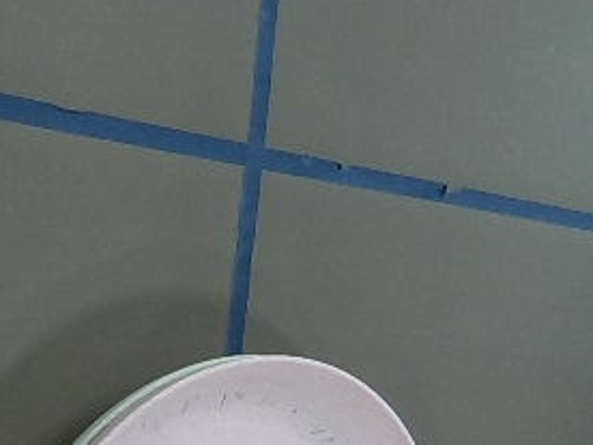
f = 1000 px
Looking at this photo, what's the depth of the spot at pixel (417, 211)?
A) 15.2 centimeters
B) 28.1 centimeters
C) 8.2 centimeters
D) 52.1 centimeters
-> D
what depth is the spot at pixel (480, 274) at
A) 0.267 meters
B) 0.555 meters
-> B
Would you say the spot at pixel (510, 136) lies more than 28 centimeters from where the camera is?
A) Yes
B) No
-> A
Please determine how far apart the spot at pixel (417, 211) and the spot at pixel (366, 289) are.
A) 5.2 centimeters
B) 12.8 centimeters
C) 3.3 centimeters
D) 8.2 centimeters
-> A
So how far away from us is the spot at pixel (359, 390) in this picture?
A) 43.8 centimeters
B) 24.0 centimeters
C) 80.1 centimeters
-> A
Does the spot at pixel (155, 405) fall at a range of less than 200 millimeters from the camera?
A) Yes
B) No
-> B
